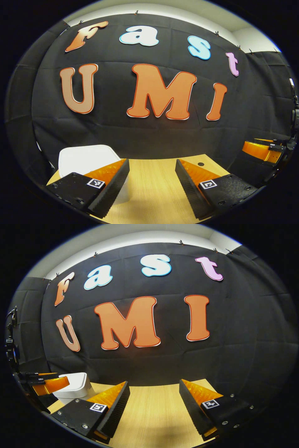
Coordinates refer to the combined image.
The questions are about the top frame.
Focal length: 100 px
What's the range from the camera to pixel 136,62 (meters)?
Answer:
0.467 m
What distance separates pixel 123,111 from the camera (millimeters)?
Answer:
525 mm
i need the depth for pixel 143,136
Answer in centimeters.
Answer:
57.8 cm
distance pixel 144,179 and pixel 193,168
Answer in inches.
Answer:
18.2 in
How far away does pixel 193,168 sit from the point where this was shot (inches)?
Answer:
3.9 in
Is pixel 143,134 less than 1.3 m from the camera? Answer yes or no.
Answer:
yes
